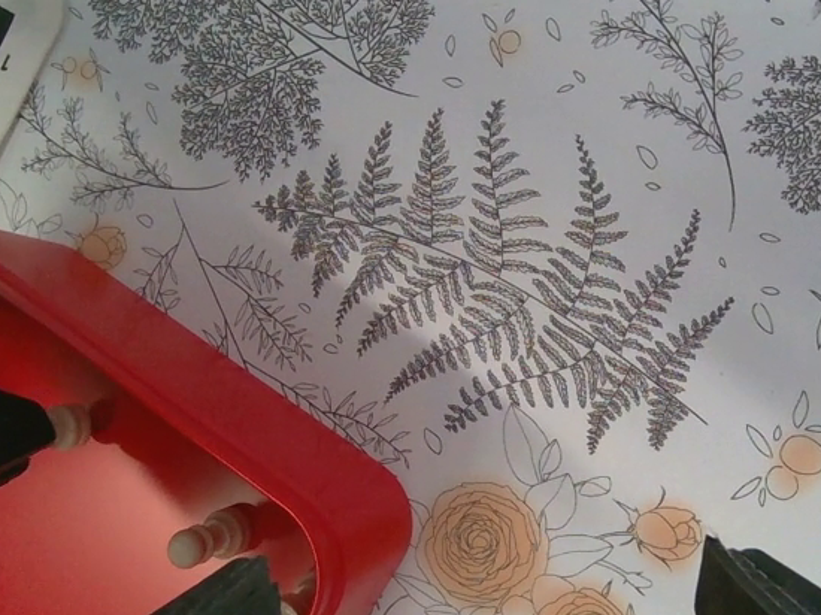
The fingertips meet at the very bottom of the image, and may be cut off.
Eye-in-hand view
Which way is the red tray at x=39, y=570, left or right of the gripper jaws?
left
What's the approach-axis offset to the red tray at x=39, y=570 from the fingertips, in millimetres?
approximately 100mm
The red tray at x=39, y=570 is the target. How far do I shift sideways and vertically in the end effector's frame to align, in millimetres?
168mm to the left and 96mm down
